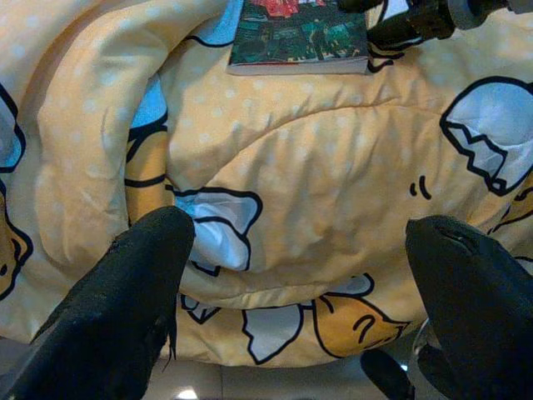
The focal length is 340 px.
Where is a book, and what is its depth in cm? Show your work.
Pixel: (284, 37)
Edge pixels: (235, 37), (366, 37)
Size in pixels = 366 - 235 = 131 px
Physical size ≈ 12.8 cm
Distance from the camera = focal length × physical size / size in pixels = 340 × 12.8 / 131 = 33.2 cm
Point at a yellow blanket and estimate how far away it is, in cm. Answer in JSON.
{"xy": [301, 175], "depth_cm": 30.9}
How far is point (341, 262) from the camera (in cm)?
39.7
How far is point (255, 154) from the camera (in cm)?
30.0
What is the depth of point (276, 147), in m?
0.301
